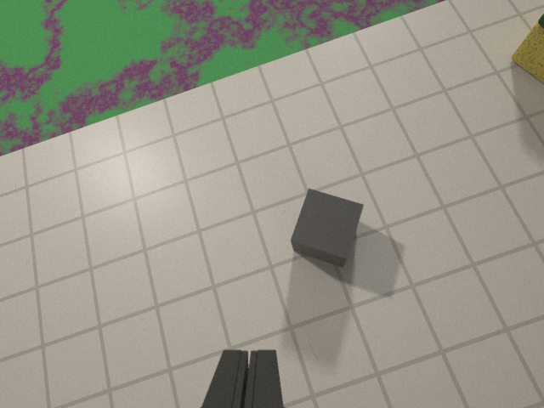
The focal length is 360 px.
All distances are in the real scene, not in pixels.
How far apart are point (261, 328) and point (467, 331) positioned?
0.113 m

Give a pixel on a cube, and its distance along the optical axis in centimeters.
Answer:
(326, 227), 19.1 centimeters

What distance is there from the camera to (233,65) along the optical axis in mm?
269

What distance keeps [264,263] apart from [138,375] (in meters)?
0.096

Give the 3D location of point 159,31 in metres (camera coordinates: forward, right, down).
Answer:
(0.287, -0.089, -0.137)

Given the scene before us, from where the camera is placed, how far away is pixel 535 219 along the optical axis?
8.26 inches

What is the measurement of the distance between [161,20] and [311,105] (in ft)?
0.477

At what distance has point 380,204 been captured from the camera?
8.77 inches

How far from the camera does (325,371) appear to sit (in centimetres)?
19.8

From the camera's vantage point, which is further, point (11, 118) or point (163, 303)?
point (11, 118)

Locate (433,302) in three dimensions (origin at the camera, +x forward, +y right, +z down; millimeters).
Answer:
(202, 90, 55)

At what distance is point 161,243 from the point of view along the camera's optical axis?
23.1 centimetres

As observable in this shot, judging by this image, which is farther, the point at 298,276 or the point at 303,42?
the point at 303,42

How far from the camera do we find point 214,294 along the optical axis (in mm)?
217

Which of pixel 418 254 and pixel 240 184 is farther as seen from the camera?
pixel 240 184

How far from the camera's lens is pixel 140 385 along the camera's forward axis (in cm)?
20.6

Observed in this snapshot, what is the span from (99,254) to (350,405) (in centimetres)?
17.5

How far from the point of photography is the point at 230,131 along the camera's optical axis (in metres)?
0.250
